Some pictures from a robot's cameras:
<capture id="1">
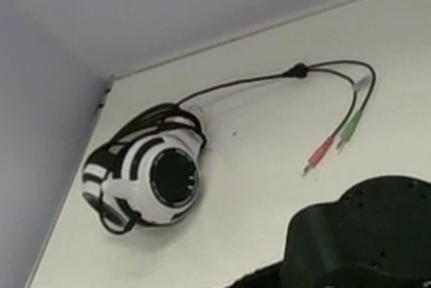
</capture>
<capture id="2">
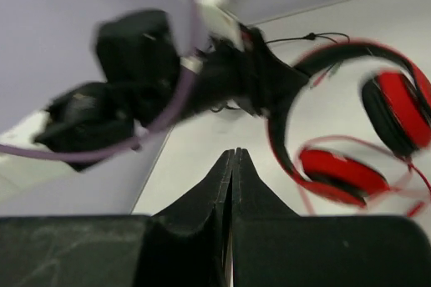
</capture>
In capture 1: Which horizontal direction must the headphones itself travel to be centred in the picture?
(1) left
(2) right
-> 2
